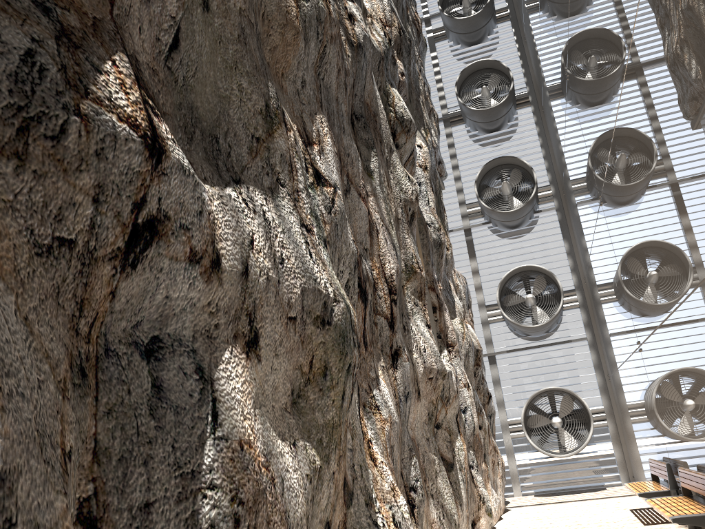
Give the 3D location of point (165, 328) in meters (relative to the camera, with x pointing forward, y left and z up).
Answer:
(2.53, 0.77, -0.27)

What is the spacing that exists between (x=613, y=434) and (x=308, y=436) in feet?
45.3

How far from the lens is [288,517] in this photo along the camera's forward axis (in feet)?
9.15

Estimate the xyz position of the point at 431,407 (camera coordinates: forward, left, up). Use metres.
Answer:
(7.04, -0.91, -1.65)

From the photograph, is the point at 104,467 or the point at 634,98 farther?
the point at 634,98

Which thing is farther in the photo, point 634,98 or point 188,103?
point 634,98

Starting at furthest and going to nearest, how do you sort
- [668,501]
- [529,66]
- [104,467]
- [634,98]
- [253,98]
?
1. [529,66]
2. [668,501]
3. [634,98]
4. [253,98]
5. [104,467]

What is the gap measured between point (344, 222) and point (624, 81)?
4.07 meters

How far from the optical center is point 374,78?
26.4ft

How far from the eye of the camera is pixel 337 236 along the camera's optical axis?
472 cm

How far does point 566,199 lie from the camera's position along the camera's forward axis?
16.1m

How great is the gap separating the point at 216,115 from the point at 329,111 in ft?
7.16

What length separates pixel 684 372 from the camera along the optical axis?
700 centimetres

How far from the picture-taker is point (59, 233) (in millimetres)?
1914

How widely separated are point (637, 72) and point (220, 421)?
567cm

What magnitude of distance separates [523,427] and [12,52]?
559 inches

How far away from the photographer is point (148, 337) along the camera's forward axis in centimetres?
244

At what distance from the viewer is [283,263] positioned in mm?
3387

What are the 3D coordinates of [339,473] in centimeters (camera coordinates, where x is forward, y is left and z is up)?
(363, 8, -124)

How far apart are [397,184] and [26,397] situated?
6.61 meters

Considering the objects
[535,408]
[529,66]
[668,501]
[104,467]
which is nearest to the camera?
[104,467]

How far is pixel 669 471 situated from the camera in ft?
28.4

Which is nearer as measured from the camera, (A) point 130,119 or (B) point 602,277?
(A) point 130,119
